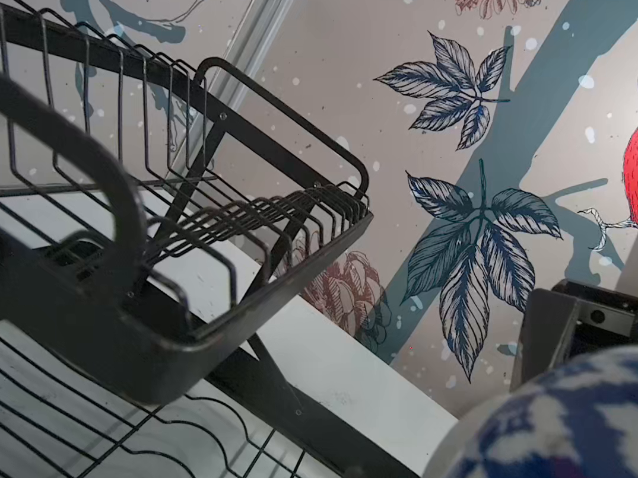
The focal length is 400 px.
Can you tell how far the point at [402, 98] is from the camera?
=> about 0.671 m
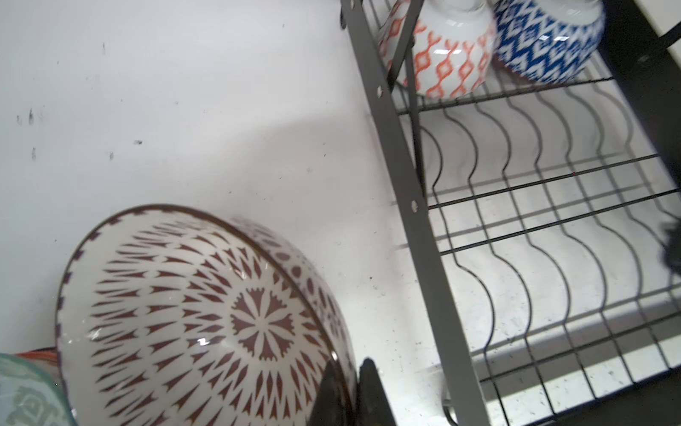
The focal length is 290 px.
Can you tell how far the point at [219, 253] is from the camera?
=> about 0.127 m
